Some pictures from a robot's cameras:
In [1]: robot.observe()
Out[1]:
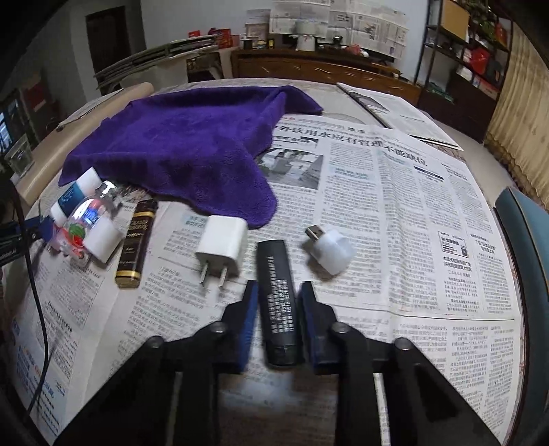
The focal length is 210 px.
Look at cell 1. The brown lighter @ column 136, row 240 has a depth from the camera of 13.8 cm.
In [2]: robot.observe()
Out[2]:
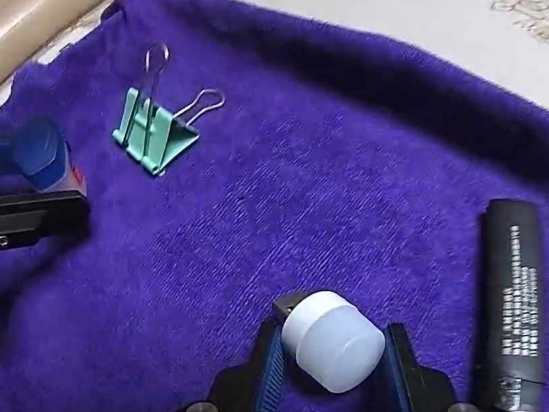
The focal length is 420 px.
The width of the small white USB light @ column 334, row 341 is 2.8 cm.
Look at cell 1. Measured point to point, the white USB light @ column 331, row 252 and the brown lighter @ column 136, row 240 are 14.4 cm apart.
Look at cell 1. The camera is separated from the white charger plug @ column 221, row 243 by 12.1 cm.
